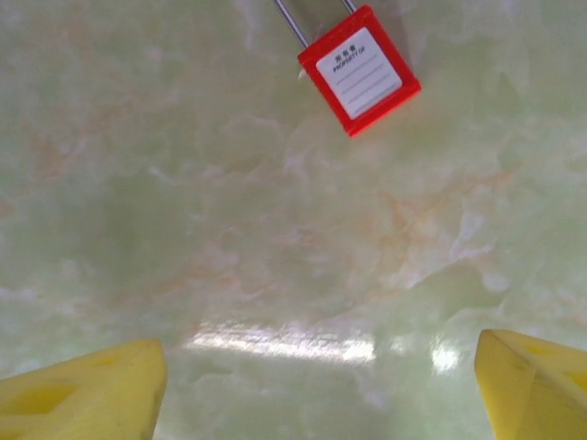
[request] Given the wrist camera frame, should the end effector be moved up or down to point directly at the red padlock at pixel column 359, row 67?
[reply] up
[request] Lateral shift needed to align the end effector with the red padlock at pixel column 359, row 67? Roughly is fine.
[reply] right 2cm
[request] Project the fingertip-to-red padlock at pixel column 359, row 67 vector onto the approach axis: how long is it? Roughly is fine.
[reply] roughly 11cm
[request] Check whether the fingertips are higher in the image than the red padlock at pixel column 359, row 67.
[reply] no
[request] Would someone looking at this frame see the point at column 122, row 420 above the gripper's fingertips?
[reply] no
